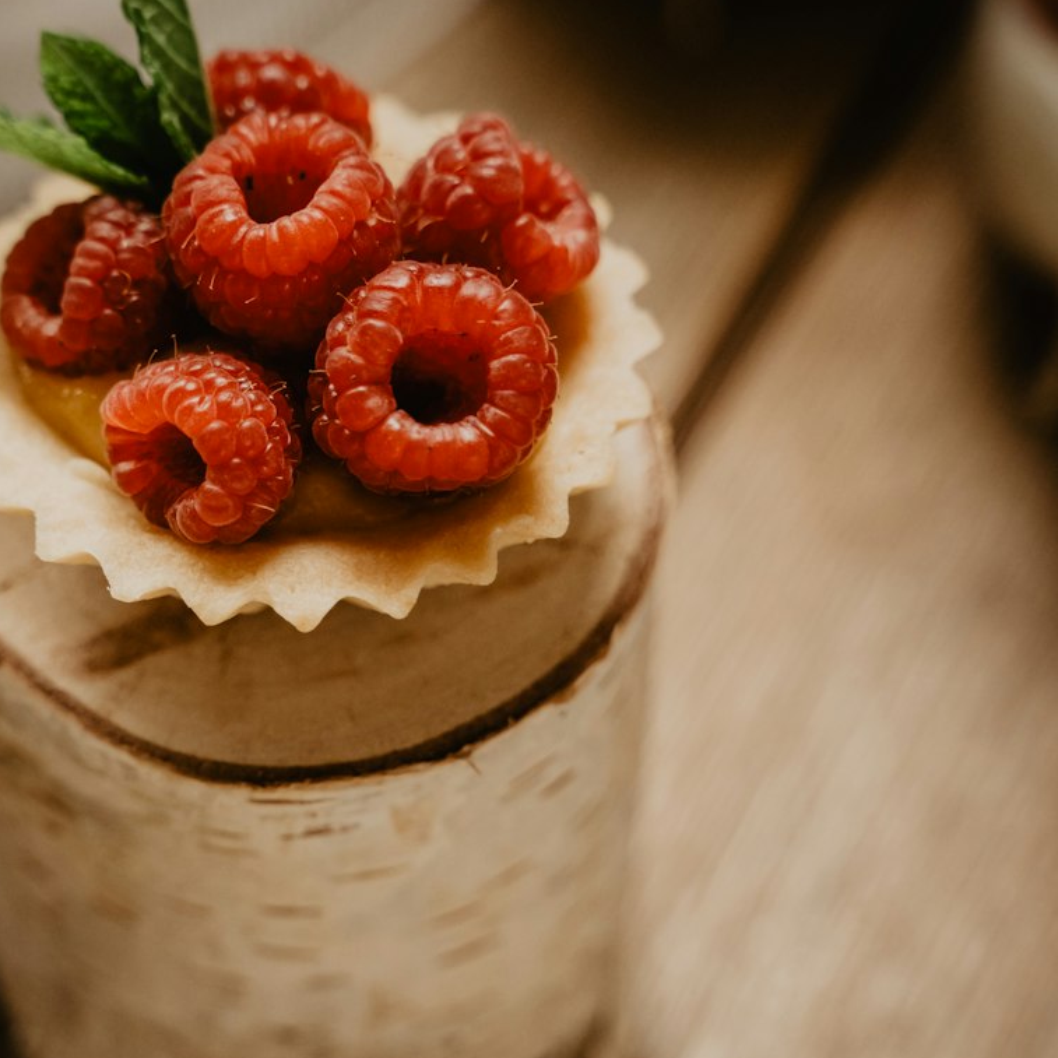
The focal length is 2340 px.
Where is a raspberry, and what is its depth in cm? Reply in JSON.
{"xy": [433, 380], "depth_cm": 20.5}
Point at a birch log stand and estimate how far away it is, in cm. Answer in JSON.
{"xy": [309, 878], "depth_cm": 21.2}
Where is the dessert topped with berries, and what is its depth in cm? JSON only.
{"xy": [281, 320], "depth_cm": 20.0}
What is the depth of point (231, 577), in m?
0.198
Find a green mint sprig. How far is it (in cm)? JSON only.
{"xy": [101, 81], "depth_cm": 21.2}
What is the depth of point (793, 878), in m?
0.298
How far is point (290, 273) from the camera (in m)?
0.196
